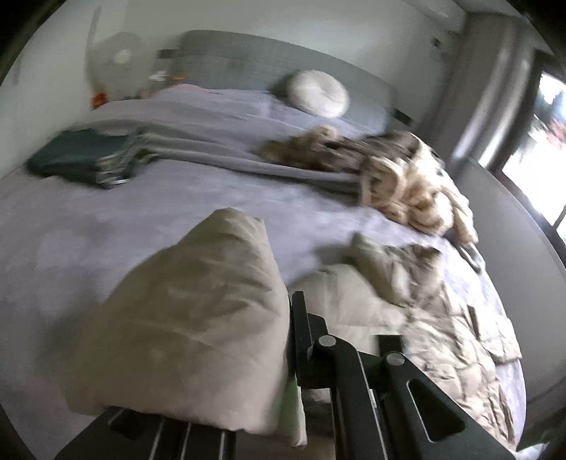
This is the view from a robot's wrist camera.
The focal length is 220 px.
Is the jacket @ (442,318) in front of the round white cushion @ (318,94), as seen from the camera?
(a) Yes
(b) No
a
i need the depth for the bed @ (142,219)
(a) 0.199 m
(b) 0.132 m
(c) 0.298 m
c
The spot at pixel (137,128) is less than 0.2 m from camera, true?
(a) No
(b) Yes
a
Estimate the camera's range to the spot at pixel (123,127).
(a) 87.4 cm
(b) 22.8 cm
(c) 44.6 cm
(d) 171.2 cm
c
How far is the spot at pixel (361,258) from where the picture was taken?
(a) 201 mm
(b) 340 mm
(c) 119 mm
b
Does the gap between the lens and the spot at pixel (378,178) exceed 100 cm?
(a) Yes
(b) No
b
